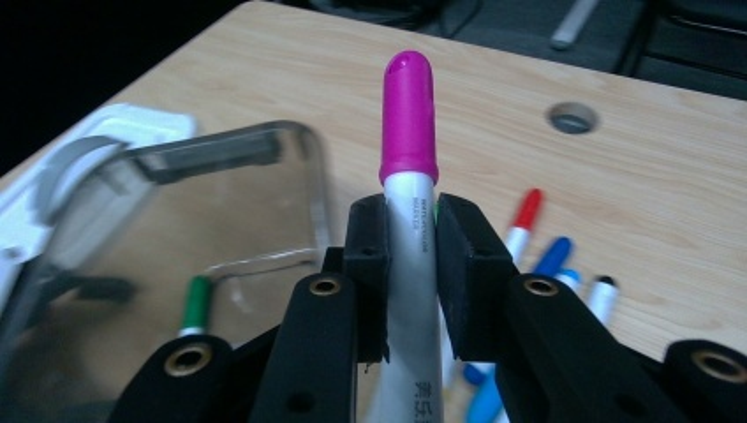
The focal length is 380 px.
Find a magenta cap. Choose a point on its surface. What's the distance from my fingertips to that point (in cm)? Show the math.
Where the fingertips would meet: pixel (403, 233), depth: about 11.2 cm
Magenta cap: pixel (406, 115), depth: about 11.6 cm
Ahead = object depth - fingertip depth = 11.6 - 11.2 = 0.4 cm
Right of the fingertips: about 0.1 cm
Down from the fingertips: about -3.5 cm
Total distance = sqrt(ahead^2 + right^2 + down^2) = sqrt(0.4^2 + 0.1^2 + (-3.5)^2) = 3.5 cm
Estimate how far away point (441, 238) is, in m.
0.099
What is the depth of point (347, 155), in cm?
40.1
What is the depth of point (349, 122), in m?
0.432
